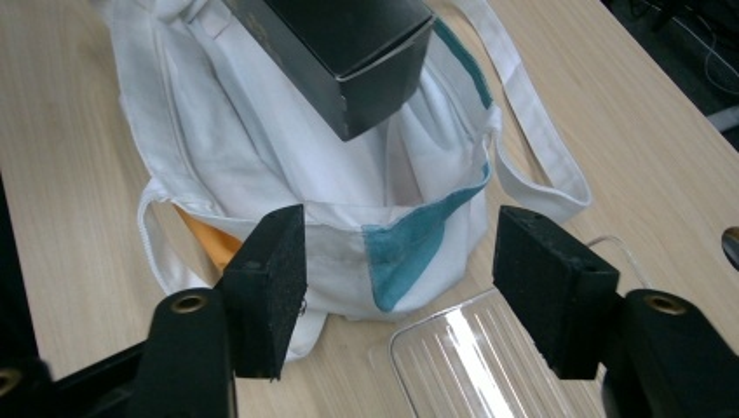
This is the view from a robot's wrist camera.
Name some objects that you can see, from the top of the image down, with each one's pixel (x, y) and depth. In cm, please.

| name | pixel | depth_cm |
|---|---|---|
| black box | [358, 61] | 14.0 |
| white tote bag | [370, 235] | 17.0 |
| clear plastic tray | [473, 357] | 25.8 |

